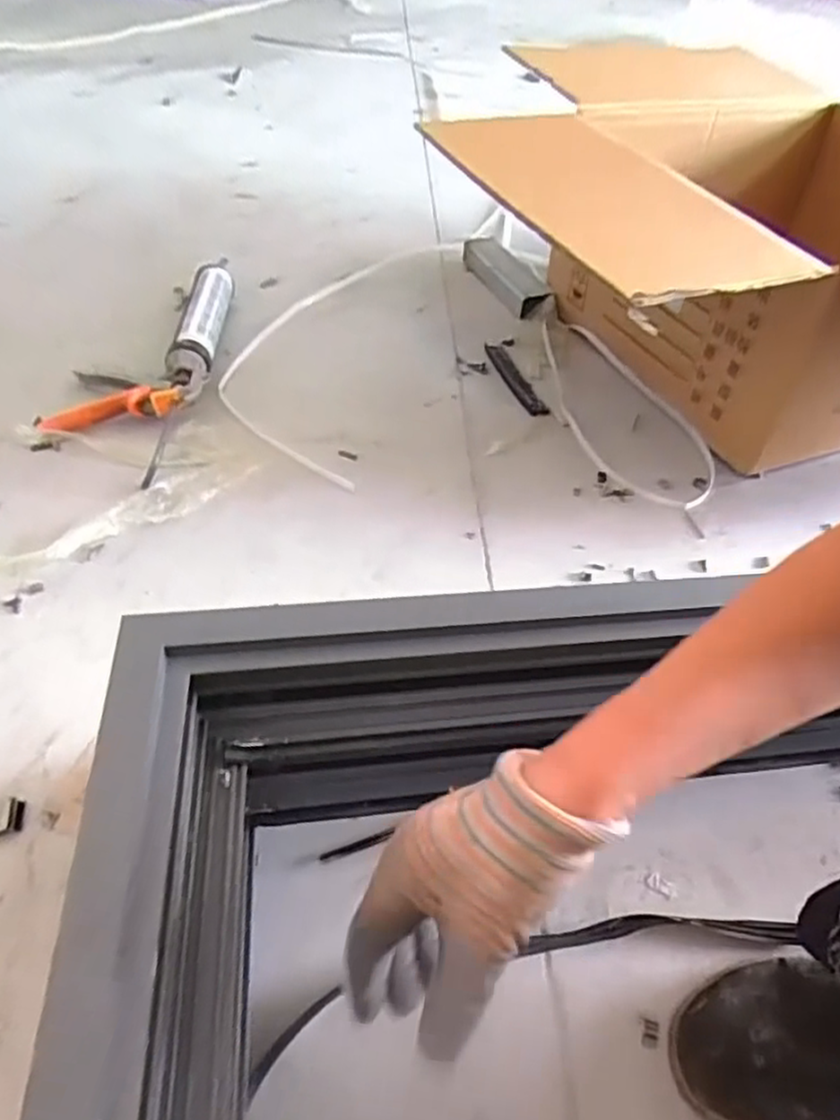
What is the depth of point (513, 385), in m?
0.981
